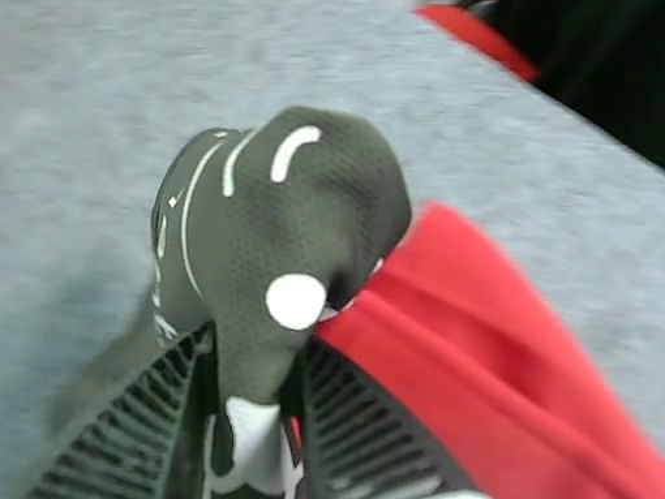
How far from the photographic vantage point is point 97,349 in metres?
0.332

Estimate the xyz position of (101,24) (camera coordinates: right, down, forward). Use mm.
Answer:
(-177, -173, 443)

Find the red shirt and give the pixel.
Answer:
(480, 345)

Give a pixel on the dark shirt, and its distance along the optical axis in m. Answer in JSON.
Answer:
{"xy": [287, 214], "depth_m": 0.101}

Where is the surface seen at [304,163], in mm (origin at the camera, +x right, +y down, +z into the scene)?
(-5, -15, 100)

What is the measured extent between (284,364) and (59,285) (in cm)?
28.2

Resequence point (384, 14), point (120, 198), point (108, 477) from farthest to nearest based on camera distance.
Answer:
point (384, 14), point (120, 198), point (108, 477)

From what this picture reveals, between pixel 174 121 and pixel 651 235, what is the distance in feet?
1.095

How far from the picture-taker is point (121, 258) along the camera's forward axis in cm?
35.7

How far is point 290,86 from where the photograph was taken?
0.431 m

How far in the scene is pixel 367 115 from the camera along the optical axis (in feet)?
1.393

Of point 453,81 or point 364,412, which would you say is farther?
point 453,81

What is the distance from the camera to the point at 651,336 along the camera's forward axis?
367 mm

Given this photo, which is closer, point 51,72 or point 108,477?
point 108,477

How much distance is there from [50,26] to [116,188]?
160 mm

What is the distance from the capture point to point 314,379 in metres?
0.109

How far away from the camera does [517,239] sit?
0.390 meters

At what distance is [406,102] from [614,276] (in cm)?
18.6

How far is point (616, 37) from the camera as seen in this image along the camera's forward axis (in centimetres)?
60.1
